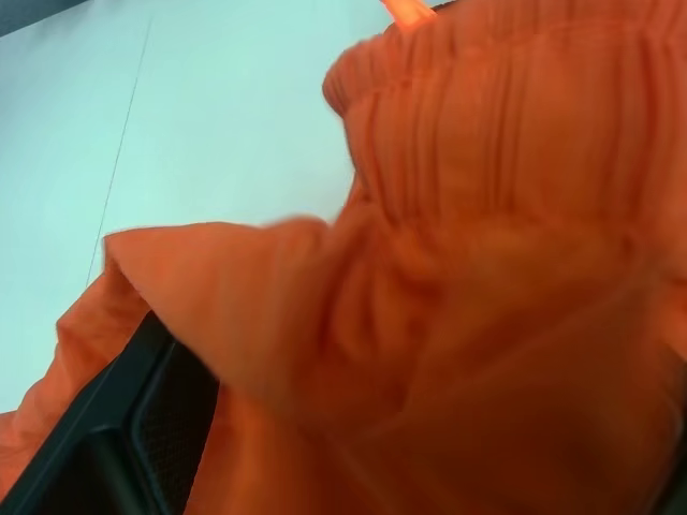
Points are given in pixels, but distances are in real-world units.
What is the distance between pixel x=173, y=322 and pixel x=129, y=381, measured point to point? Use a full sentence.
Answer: The direct distance between pixel x=173, y=322 and pixel x=129, y=381 works out to 1.1 cm.
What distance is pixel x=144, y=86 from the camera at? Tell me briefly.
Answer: Pixel x=144, y=86 sits 37.3 cm from the camera.
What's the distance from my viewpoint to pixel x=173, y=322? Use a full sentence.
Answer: From where the picture was taken, pixel x=173, y=322 is about 7.2 cm away.
